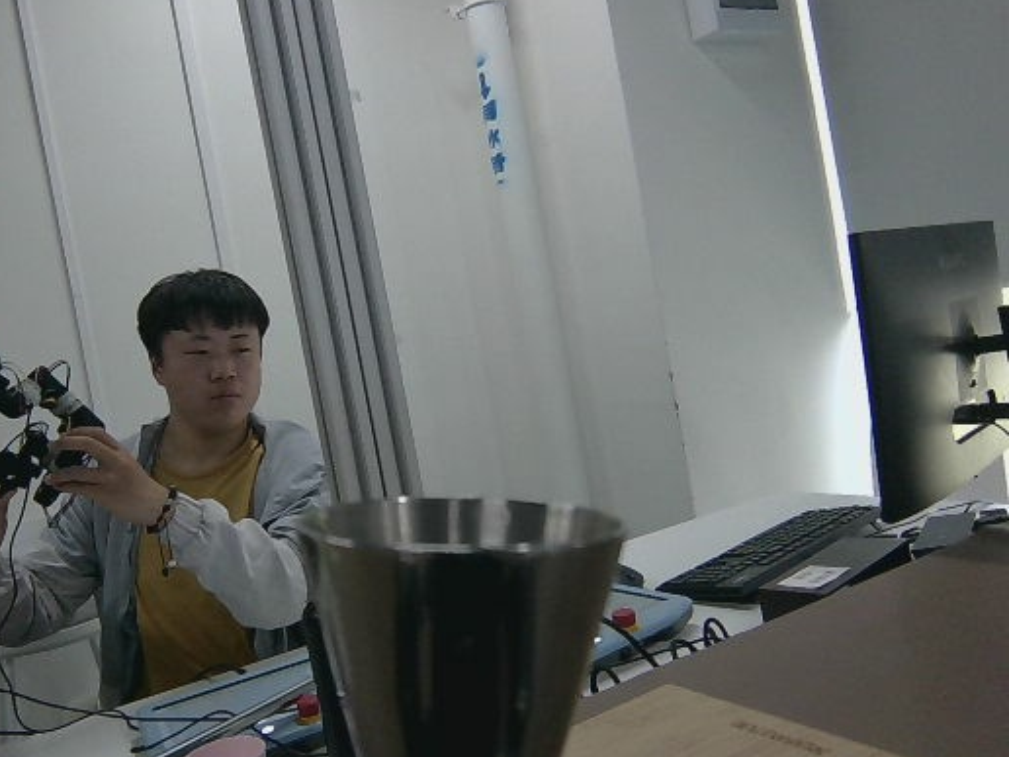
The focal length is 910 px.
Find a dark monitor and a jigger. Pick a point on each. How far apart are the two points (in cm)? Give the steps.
Dark monitor: at (927, 282), depth ≈ 107.5 cm
Jigger: at (458, 605), depth ≈ 10.8 cm
Gap in the image plane ≈ 65.2 cm
Depth gap = 107.5 − 10.8 = 96.7 cm
Total distance = √(gap in the image plane² + depth gap²) = √(65.2² + 96.7²) = 116.6 cm
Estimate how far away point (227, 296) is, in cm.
139.5
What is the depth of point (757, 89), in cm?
263.0
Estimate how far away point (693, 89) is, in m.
2.518
